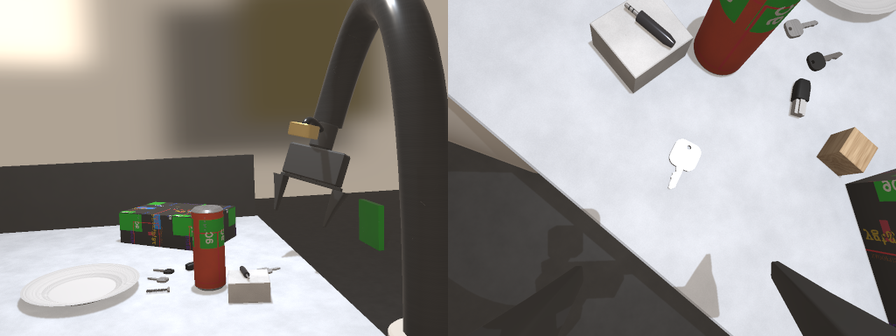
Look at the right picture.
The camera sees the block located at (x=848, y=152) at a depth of 25 centimetres.
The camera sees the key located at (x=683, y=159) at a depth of 25 centimetres.
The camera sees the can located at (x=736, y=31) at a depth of 20 centimetres.
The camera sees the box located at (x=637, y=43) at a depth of 22 centimetres.
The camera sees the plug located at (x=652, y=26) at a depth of 22 centimetres.
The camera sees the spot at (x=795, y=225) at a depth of 26 centimetres.
